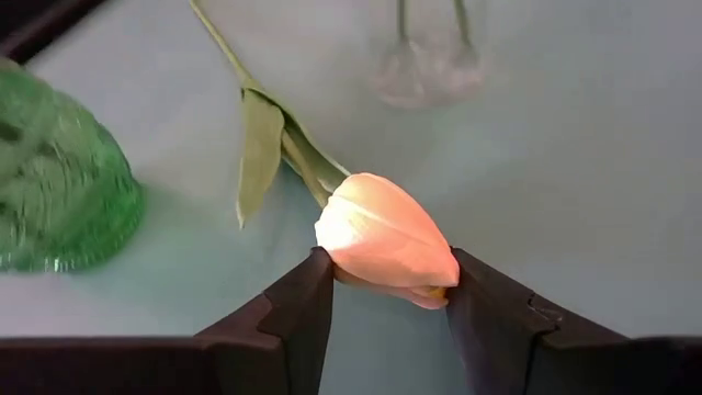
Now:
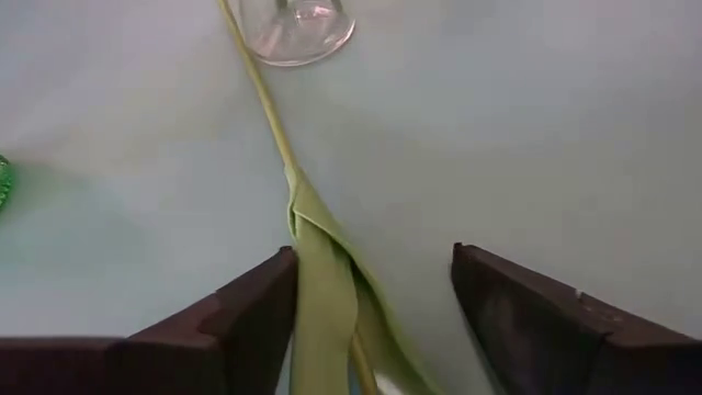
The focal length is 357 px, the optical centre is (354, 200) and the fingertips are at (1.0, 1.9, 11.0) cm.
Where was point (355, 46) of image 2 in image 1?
[476, 92]
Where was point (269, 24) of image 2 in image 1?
[387, 53]
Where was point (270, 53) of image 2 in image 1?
[385, 85]
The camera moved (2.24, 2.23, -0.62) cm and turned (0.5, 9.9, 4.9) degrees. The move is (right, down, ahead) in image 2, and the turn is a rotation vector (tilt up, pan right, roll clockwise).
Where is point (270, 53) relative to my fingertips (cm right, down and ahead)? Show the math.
Match in image 1: (385, 85)
Lens distortion: small
Without the rotation = (385, 85) rotated by (-0.5, -9.9, -4.9) degrees = (313, 89)
Parallax in x = 313 - 270 = 43 px
Pixels from centre = 313 - 354 = -41 px
Depth = (focal length · move right - pixels from centre · move ahead) / parallax = (357 · 2.24 - (-41) · (-0.62)) / 43 = (799.68 - 25.42) / 43 = 774.26 / 43 = 18.0 cm
Right of the camera = (x - centre x) · depth / focal length = (270 - 354) · 18.0 / 357 = -4.2 cm
Down from the camera = (y - centre y) · depth / focal length = (53 - 200) · 18.0 / 357 = -7.4 cm
From the fingertips = (right, down, depth) - fingertips = (-4.2, -7.4, 18.0) - (1.0, 1.9, 11.0) = (-5.2, -9.3, 7.0) cm
If I closed now, would that point be between the fingertips? no
